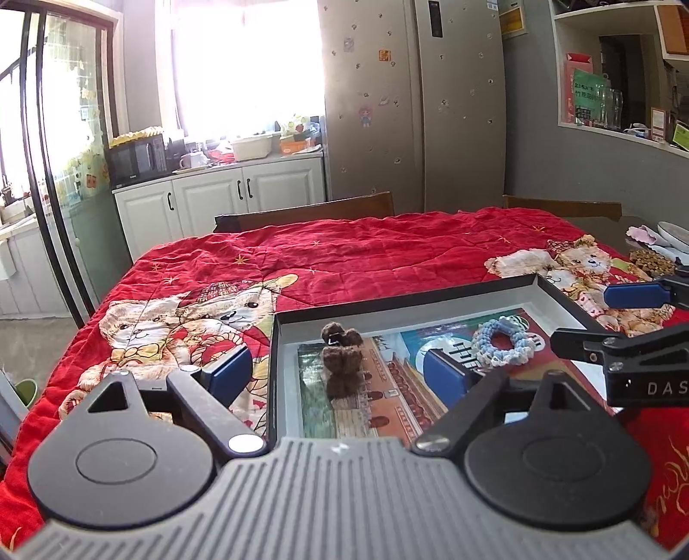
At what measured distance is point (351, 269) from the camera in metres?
0.473

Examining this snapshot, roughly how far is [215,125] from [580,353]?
232.9 centimetres

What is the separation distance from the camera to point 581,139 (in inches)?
36.70

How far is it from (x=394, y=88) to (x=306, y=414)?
54.44 inches

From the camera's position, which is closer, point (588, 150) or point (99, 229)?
point (588, 150)

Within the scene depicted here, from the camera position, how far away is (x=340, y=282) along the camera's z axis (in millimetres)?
436

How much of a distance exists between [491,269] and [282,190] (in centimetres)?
147.9

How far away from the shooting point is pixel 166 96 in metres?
1.730

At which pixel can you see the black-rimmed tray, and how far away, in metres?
(407, 300), 0.330 metres

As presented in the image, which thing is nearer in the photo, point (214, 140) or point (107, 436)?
point (107, 436)

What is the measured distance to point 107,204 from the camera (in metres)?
1.694

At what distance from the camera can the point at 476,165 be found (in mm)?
1410

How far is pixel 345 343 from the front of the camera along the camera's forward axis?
10.42 inches

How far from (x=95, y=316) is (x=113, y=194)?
5.800ft

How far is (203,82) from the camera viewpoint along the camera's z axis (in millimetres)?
1798

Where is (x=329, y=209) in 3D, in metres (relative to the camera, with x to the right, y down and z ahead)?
(-0.031, -0.166, 0.813)

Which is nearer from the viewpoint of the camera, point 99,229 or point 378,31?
point 378,31

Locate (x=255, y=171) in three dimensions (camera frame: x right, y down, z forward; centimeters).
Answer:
(-47.9, -57.0, 168.3)
